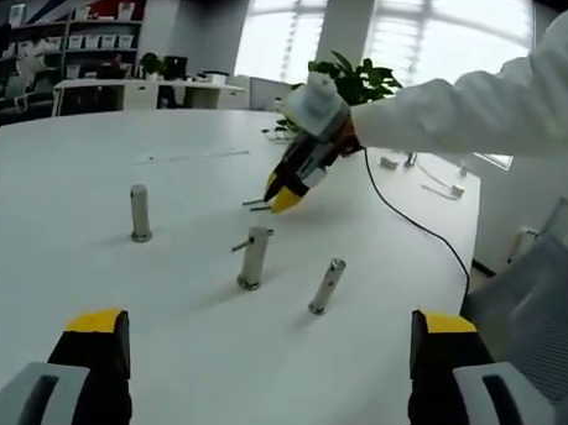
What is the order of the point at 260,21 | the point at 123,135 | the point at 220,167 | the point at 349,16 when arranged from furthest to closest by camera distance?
the point at 260,21 → the point at 349,16 → the point at 123,135 → the point at 220,167

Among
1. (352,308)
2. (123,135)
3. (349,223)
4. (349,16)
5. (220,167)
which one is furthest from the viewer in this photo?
(349,16)

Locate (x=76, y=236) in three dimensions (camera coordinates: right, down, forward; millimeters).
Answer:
(-246, 32, 239)

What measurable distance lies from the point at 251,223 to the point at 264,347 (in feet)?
0.646

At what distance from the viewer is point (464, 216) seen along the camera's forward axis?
0.638 m

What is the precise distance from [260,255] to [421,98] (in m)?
0.263

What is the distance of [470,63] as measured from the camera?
1.624 metres

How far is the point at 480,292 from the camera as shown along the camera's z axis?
292 millimetres

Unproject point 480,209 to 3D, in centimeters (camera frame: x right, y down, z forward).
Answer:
(176.6, -0.3, 186.3)

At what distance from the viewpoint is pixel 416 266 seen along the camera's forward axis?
361 millimetres

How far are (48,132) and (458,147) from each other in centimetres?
94.5

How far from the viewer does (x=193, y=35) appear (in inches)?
168.51

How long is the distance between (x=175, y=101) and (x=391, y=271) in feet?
13.035

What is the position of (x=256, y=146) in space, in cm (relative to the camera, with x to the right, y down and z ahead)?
(-7.6, -18.7, 72.4)

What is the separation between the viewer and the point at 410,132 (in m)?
0.289

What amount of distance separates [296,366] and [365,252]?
216 millimetres

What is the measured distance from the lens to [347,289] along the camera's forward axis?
288 mm

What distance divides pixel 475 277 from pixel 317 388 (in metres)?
2.337

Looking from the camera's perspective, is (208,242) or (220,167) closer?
(208,242)

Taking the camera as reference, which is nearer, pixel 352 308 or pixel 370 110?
pixel 352 308

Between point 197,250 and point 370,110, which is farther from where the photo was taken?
point 370,110

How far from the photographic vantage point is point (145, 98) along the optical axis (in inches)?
91.60

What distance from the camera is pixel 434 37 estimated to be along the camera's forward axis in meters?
1.773
